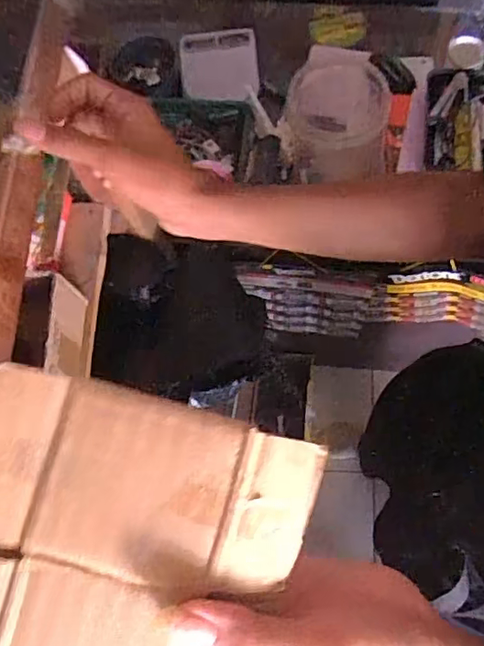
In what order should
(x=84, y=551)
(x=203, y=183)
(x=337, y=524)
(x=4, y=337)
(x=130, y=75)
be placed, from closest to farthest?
(x=84, y=551) < (x=203, y=183) < (x=4, y=337) < (x=130, y=75) < (x=337, y=524)

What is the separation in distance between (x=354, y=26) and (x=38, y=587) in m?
1.25

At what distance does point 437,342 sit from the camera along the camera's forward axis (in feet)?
4.41

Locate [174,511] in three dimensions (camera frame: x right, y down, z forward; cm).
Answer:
(-2.1, 6.1, 17.9)

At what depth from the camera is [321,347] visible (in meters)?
1.38

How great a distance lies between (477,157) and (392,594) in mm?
711

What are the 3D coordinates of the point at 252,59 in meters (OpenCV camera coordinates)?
(0.026, -0.509, 1.125)

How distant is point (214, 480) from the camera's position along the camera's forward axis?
0.18 m

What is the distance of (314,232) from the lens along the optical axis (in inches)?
18.31

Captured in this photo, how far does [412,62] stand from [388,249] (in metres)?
0.76

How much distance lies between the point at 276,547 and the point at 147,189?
310 mm

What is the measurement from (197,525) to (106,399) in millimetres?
50

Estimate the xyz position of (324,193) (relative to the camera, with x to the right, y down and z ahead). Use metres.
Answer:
(0.069, -0.106, 0.462)

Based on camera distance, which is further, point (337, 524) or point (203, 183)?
point (337, 524)

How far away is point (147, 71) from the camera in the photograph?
1109 millimetres

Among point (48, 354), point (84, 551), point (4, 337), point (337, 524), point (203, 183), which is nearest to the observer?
point (84, 551)

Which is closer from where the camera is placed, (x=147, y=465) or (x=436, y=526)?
(x=147, y=465)

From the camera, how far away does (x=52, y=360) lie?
2.131ft

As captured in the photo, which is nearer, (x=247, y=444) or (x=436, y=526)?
(x=247, y=444)

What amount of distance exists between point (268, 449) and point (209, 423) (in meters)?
0.02

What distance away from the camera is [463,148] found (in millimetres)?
788

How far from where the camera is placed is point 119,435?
0.595ft

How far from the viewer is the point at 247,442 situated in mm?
182
